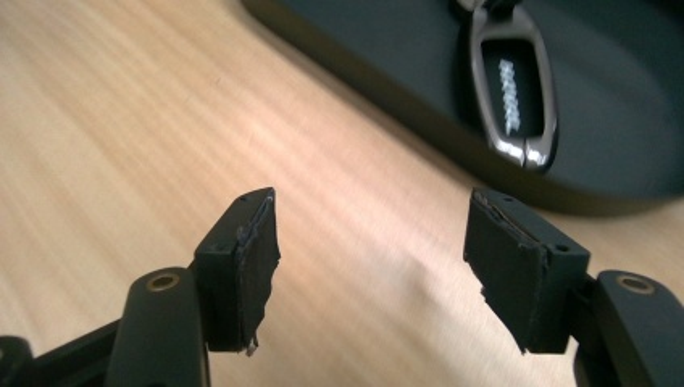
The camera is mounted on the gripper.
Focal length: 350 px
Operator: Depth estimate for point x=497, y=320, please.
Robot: Looks like 14.0 cm.
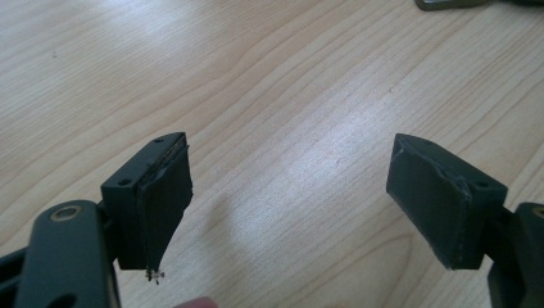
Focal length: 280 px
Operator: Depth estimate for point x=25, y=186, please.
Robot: Looks like 13.3 cm.
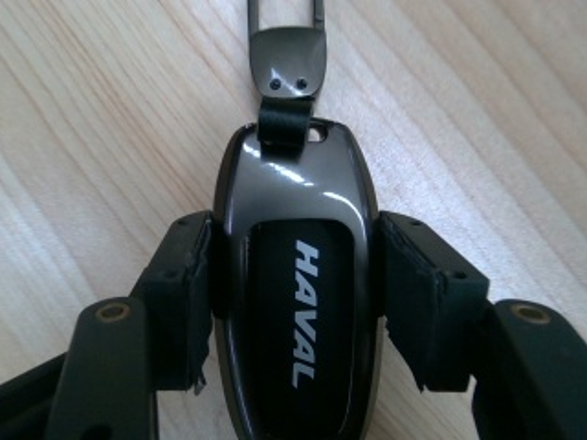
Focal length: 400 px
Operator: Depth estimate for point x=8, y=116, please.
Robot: Looks like 11.5 cm.
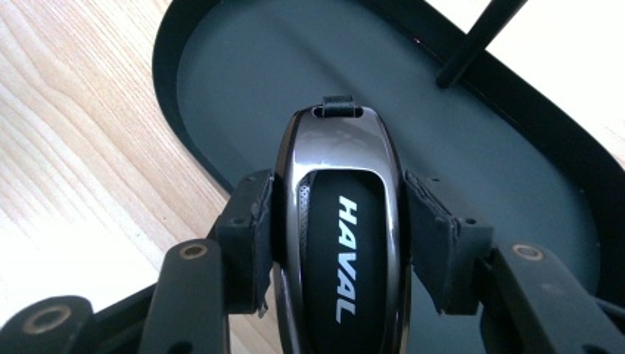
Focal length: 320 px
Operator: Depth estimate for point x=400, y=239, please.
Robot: Looks like 8.3 cm.
